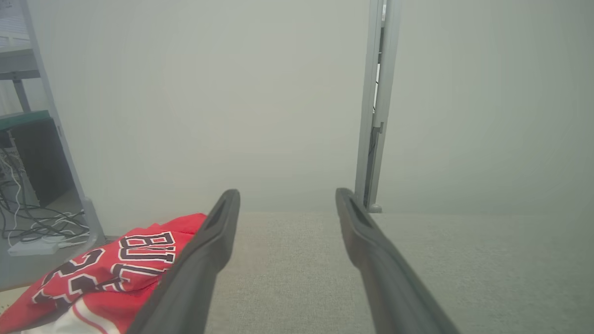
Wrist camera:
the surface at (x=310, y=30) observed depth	62.1 centimeters.
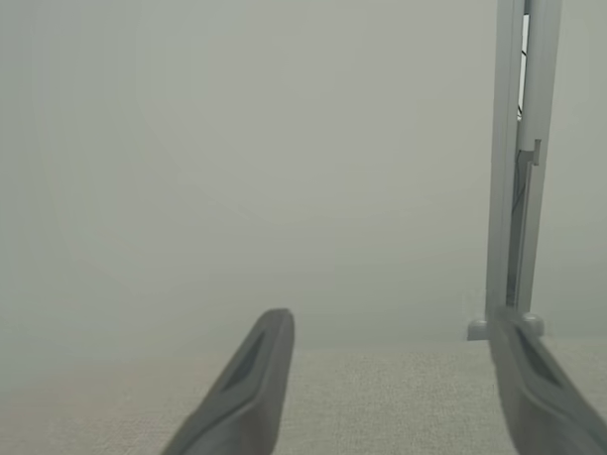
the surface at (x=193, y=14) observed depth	64.1 centimeters.
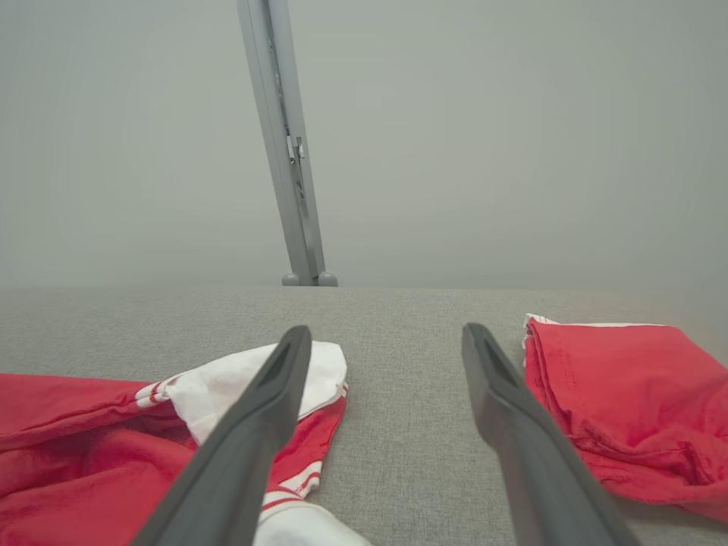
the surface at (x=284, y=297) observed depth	45.2 centimeters.
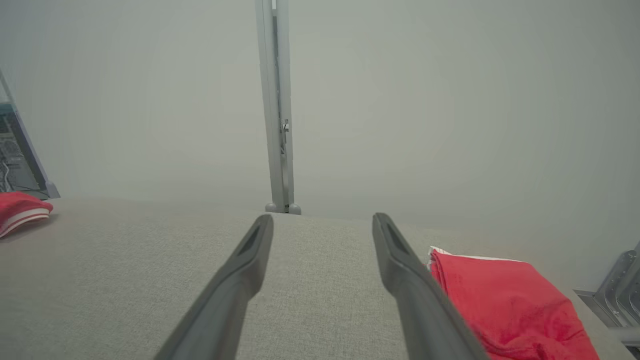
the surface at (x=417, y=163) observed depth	65.5 centimeters.
